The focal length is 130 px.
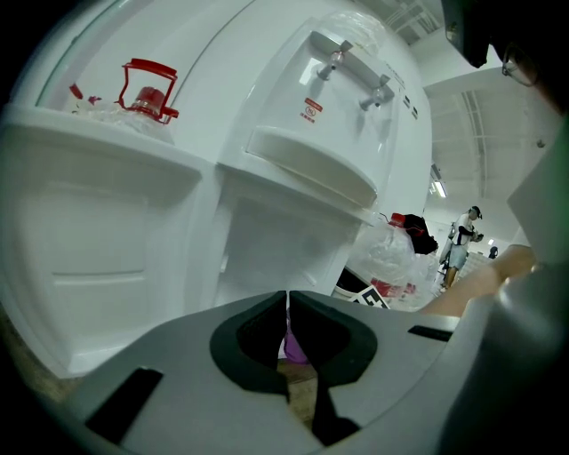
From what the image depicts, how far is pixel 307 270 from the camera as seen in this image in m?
0.30

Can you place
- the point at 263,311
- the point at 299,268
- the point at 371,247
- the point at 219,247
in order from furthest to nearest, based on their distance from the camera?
1. the point at 371,247
2. the point at 299,268
3. the point at 219,247
4. the point at 263,311

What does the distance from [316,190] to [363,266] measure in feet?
1.35

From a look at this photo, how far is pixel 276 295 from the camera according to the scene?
9.5cm

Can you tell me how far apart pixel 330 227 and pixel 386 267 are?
0.33 m

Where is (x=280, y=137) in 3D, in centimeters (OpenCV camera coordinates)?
(-0.5, -10.2, 13.5)

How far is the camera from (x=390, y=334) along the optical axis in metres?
0.04

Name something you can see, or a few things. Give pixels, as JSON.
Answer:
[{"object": "open white cabinet door", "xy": [99, 221]}]

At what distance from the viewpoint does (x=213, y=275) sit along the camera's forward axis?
0.21 meters

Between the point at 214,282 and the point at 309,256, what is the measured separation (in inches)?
7.83

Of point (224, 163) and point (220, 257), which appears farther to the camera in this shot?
point (220, 257)

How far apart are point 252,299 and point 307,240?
0.657 feet

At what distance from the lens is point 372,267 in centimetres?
41.8

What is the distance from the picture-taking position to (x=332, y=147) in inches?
8.06

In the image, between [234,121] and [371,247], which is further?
[371,247]

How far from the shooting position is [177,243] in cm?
15.2

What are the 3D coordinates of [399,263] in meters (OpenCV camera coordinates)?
(0.404, 0.128, 0.378)

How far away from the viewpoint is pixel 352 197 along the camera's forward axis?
0.654 feet
